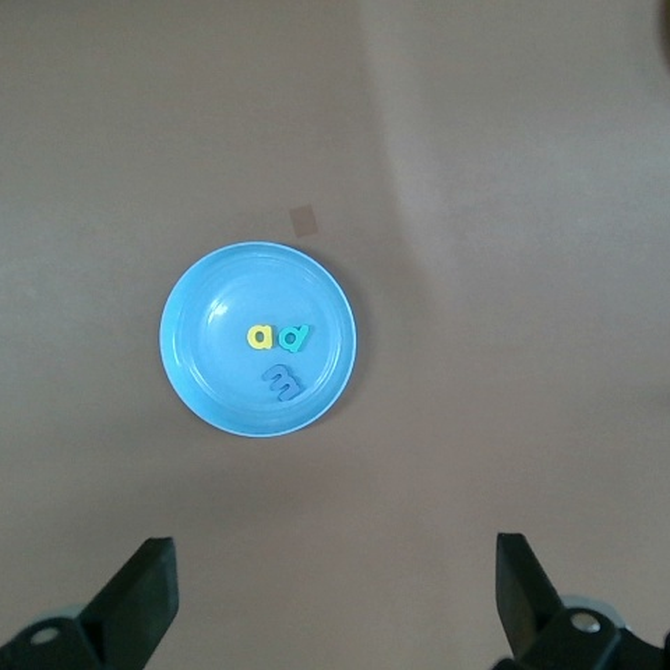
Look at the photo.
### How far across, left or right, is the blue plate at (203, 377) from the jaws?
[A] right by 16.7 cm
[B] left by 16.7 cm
[B] left by 16.7 cm

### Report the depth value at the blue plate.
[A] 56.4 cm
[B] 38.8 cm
[A] 56.4 cm

